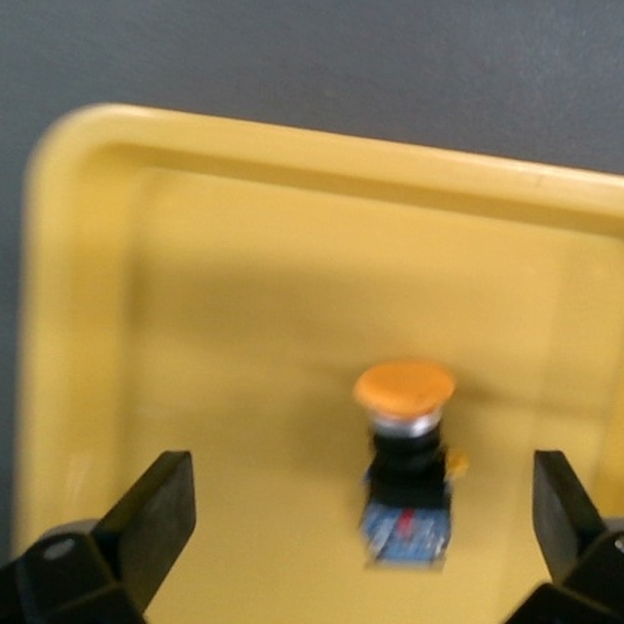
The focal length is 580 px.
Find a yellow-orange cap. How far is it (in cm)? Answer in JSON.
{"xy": [397, 388], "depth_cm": 22.5}
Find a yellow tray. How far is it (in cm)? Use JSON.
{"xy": [222, 268], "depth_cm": 24.8}
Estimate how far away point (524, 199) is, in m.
0.21
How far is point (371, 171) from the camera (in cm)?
21.2
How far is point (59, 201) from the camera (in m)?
0.22
